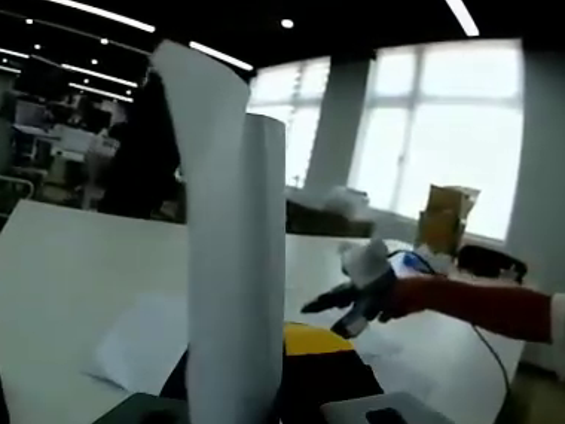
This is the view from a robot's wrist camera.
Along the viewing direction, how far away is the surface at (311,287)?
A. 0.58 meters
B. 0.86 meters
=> B. 0.86 meters
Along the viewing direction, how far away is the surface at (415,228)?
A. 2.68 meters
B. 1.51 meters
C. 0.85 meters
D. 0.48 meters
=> A. 2.68 meters
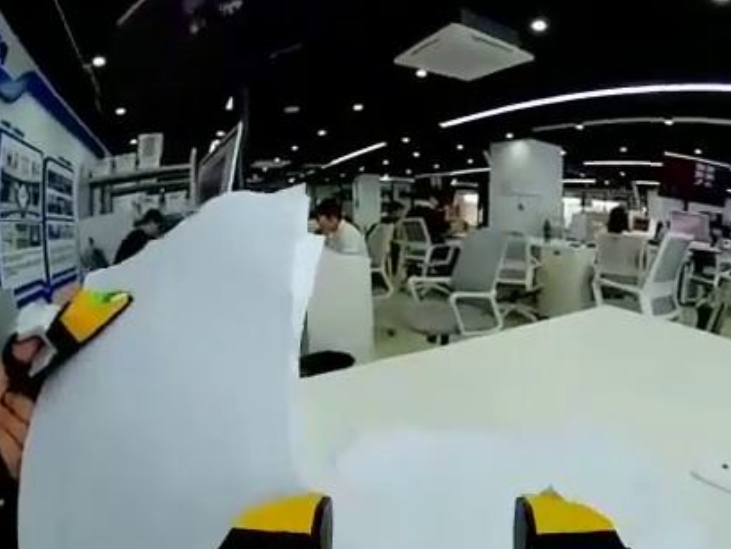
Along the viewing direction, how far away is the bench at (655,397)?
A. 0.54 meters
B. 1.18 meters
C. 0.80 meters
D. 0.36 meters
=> D. 0.36 meters
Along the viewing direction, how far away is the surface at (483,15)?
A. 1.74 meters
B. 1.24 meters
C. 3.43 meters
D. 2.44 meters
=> D. 2.44 meters
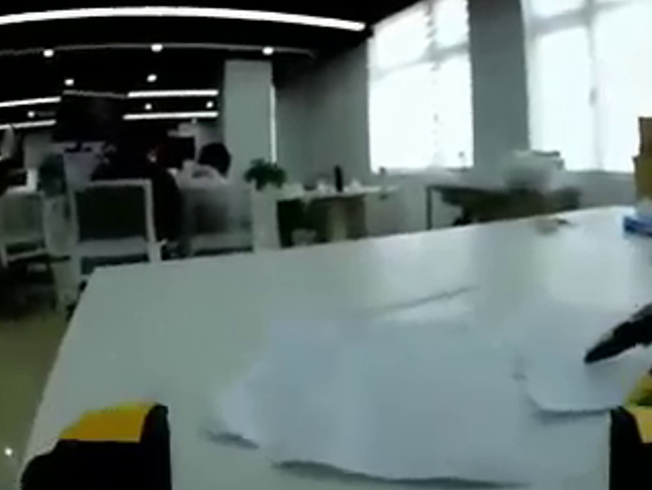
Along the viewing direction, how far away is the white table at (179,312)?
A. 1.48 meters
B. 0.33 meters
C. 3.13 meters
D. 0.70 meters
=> D. 0.70 meters
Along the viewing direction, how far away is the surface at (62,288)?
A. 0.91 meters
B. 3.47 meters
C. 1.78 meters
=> B. 3.47 meters
